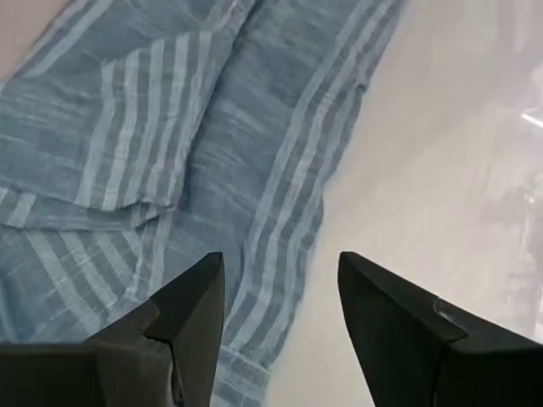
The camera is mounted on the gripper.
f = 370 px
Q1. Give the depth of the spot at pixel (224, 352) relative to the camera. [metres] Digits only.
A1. 0.213

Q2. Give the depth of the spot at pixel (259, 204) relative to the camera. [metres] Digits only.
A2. 0.253

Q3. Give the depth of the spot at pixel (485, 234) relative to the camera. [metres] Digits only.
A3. 0.311

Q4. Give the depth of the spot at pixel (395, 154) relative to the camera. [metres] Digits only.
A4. 0.312

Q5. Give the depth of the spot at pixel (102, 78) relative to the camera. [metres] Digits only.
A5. 0.259

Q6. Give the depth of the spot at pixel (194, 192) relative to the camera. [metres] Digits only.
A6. 0.243

